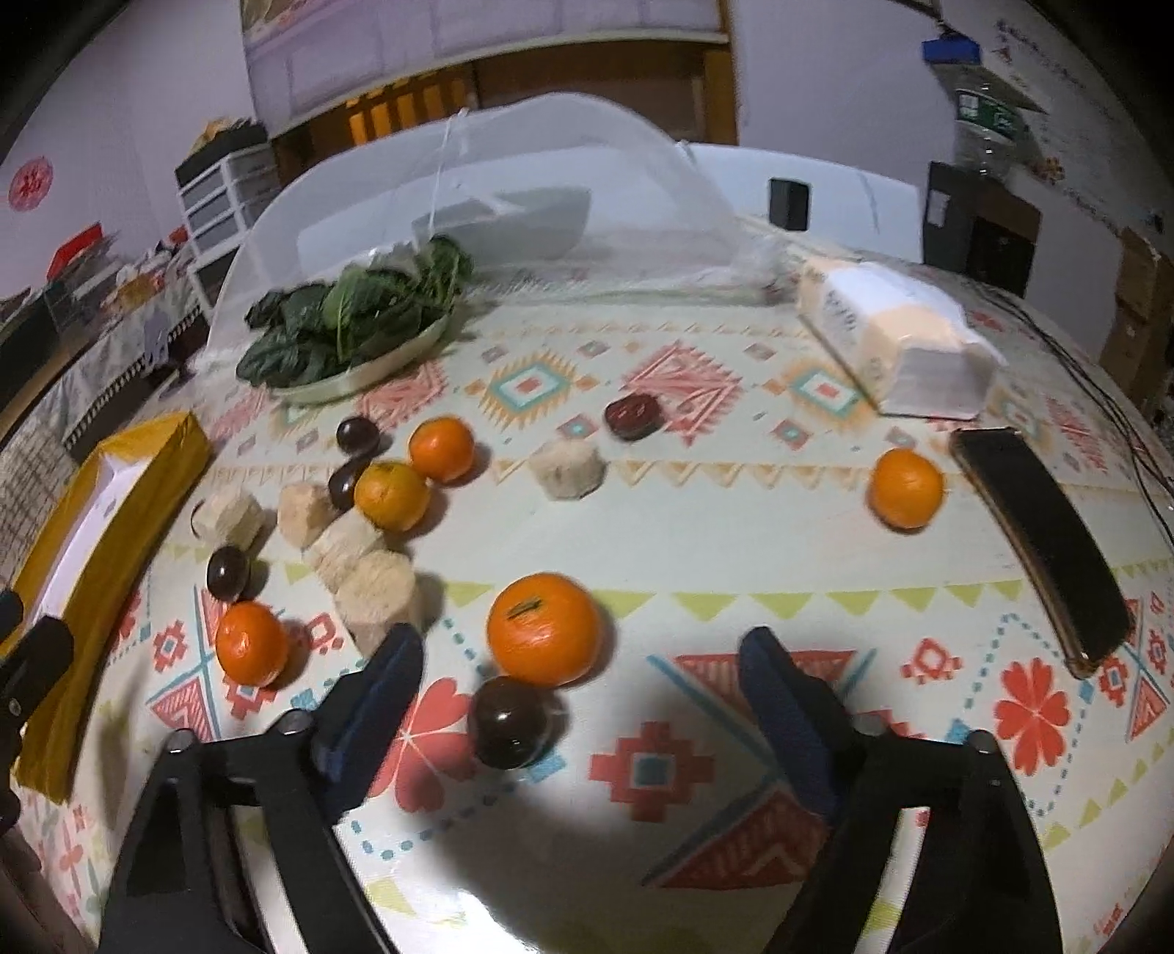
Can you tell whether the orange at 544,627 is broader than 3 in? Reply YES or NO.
NO
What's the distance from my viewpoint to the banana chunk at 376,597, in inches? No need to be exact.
Depth: 6 in.
